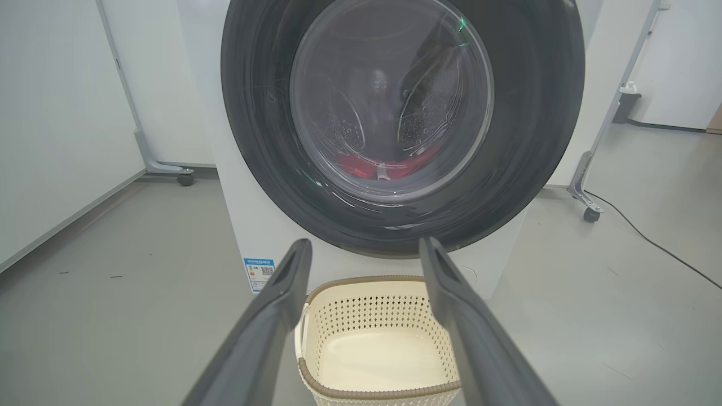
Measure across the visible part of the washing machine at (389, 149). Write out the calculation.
True size ≈ 50.4 cm
Edges: (212, 149), (564, 149)
Apparent size = 564 - 212 = 352 px
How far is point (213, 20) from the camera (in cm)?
35.4
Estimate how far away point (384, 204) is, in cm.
46.2
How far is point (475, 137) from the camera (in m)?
0.43
